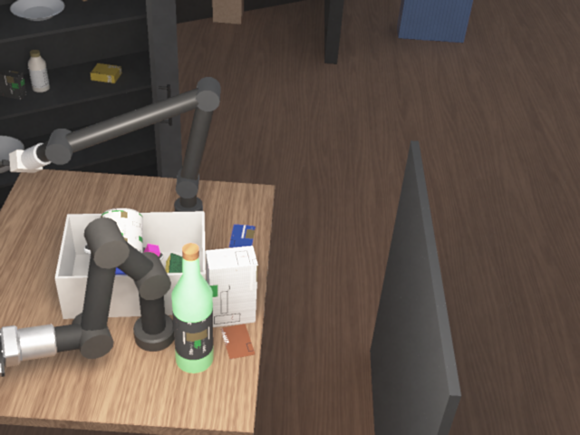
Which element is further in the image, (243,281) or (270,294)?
(270,294)

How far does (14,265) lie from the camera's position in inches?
66.71

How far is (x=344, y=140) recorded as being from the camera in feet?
10.883

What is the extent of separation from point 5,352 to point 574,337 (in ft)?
6.122

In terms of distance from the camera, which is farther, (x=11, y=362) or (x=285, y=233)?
(x=285, y=233)

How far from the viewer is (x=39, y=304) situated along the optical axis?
63.27 inches

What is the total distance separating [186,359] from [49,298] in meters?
0.368

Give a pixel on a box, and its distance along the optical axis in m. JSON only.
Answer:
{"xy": [232, 285], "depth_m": 1.517}

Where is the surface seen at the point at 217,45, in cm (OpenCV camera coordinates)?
(-37.7, -90.0, 392.9)

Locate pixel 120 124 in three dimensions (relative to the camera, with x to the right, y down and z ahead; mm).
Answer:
(-361, -197, 1593)

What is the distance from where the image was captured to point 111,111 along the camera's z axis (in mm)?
2836

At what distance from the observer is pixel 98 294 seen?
1.367m

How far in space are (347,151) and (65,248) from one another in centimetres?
184.0

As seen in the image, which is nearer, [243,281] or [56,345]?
[56,345]

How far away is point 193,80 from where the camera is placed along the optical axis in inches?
143.46

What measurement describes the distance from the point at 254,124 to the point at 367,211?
0.746m

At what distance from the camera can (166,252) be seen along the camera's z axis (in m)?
1.751

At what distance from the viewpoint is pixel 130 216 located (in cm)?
155.5

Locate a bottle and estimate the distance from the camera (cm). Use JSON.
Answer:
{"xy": [192, 315], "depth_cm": 138.5}
